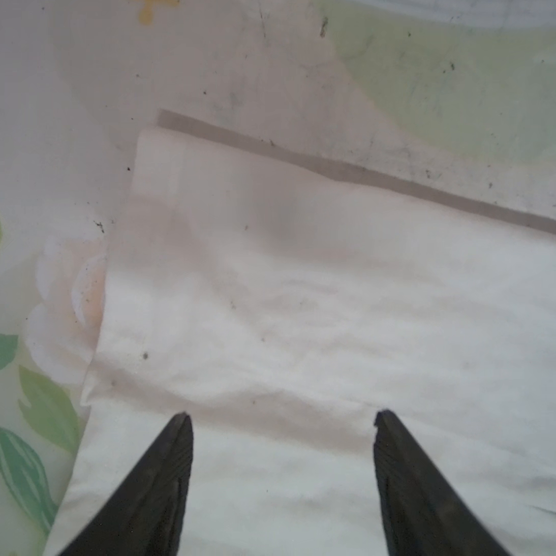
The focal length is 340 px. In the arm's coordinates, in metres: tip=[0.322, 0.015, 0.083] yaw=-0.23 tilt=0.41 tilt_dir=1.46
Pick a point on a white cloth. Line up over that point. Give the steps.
White cloth: at (309, 300)
Going straight down, the gripper lands at: (290, 348)
Gap right in the image ≈ 0.009 m
Gap up in the image ≈ 0.022 m
Image right, in the arm's axes = (cos(yaw), sin(yaw)) = (cos(-0.23), sin(-0.23)) = (0.974, -0.228)
Image up, in the arm's axes = (-sin(yaw), cos(yaw)) = (0.228, 0.974)
Move = gap right × image right + gap up × image up = 0.009 × (0.974, -0.228) + 0.022 × (0.228, 0.974) = (0.014, 0.019) m
Goal = tip + move = (0.322, 0.015) + (0.014, 0.019) = (0.336, 0.034) m
Distance to move = √(0.014² + 0.019²) = 0.024 m
Already lined up (within 0.02 m)? 0.024 ≥ 0.02, so no
